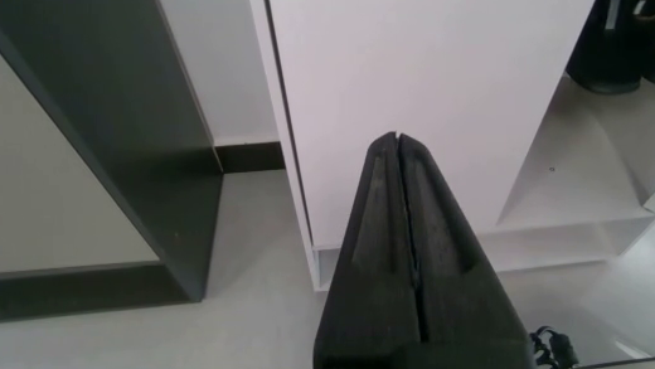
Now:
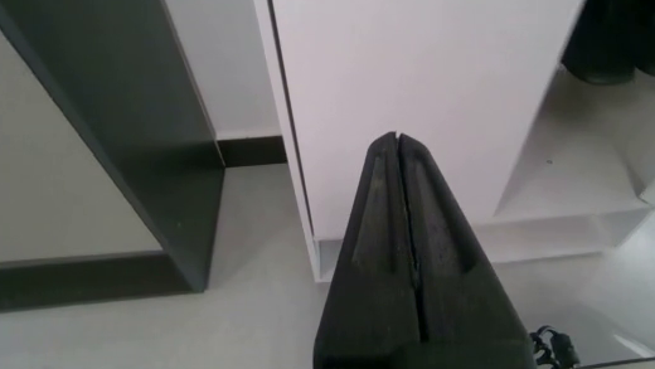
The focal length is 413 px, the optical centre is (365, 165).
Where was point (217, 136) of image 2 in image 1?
[215, 142]
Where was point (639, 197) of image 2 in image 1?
[643, 205]
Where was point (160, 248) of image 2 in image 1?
[156, 258]
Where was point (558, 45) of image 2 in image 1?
[564, 55]
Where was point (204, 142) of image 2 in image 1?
[202, 149]
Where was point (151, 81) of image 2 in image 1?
[148, 88]
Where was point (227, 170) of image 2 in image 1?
[225, 176]
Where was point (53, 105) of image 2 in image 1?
[45, 115]
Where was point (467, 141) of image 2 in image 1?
[470, 151]
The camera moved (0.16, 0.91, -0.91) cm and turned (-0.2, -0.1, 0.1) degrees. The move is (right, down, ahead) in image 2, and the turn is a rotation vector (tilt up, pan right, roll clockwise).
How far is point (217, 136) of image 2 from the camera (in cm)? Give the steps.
Same point in image 1: (215, 142)
Lens distortion: small
Corrected for the turn = (215, 142) rotated by (0.2, 0.1, -0.1) degrees = (216, 141)
Disparity in y = 141 - 136 = 5 px, too small to triangulate
Depth by eye ≈ 75.7 cm
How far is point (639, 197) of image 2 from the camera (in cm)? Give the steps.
Same point in image 1: (643, 205)
Lens distortion: small
Corrected for the turn = (643, 205) rotated by (0.2, 0.1, -0.1) degrees = (644, 203)
Disparity in y = 203 - 197 = 6 px, too small to triangulate
Depth by eye ≈ 59.3 cm
